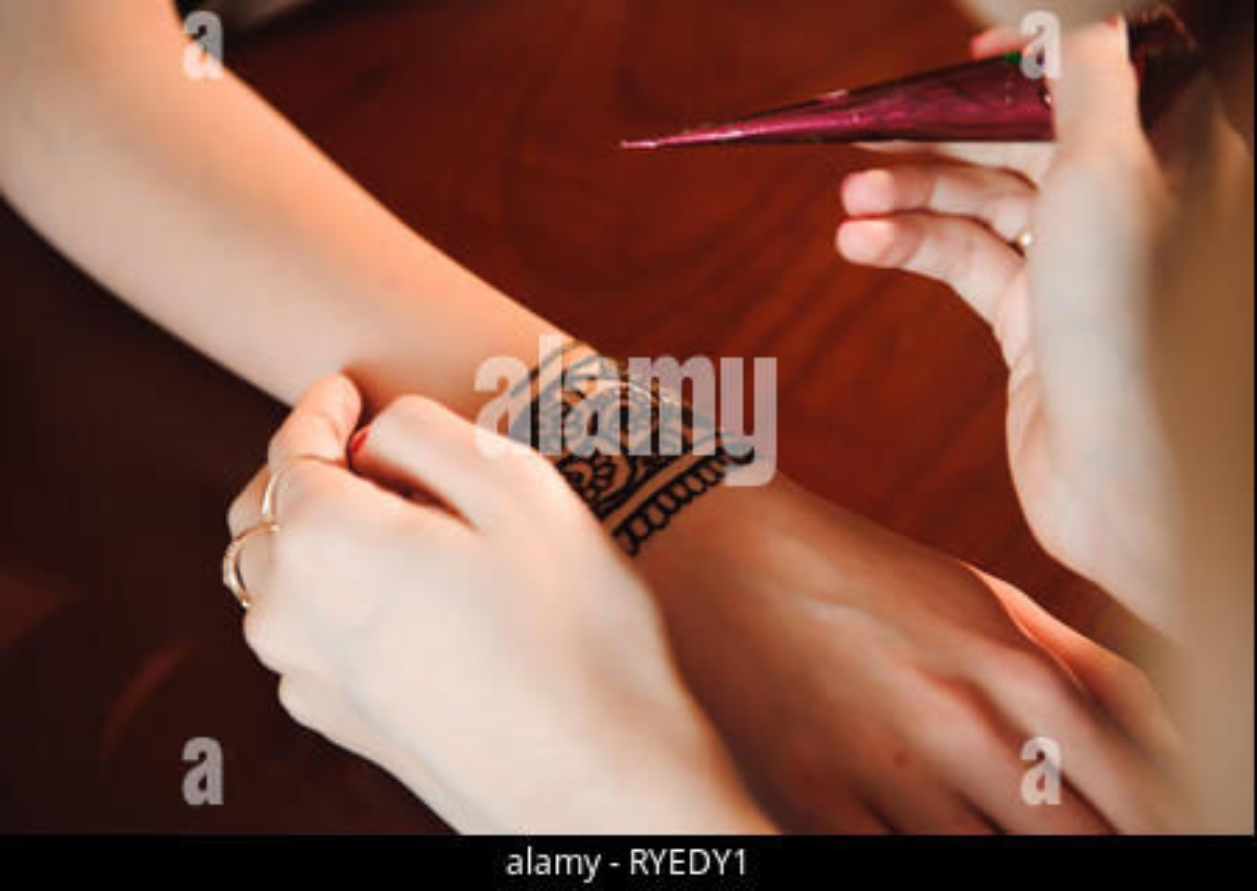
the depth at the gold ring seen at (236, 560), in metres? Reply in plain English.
The camera is separated from the gold ring seen at (236, 560) by 0.341 m.
